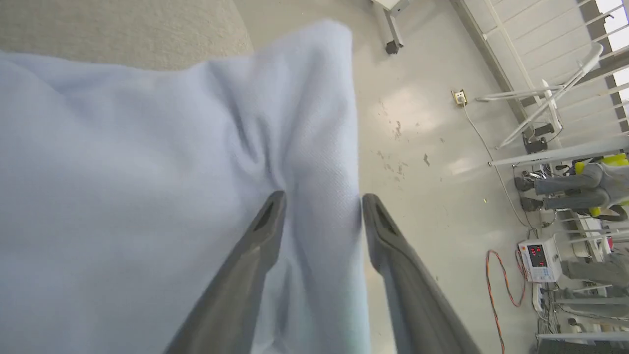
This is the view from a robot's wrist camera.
Less than 8.9 feet between the lens and point (454, 82)? (yes/no)
yes
nearer the camera? the floor at (418, 123) or point (543, 64)
the floor at (418, 123)
point (440, 211) or point (462, 184) nearer to camera
point (440, 211)
Estimate depth: point (394, 78). Round it.
approximately 4 feet
Distance of point (443, 105) from camera < 10 feet? (yes/no)
yes
Point (492, 254) is how far from the camera? Round it.
approximately 4 feet
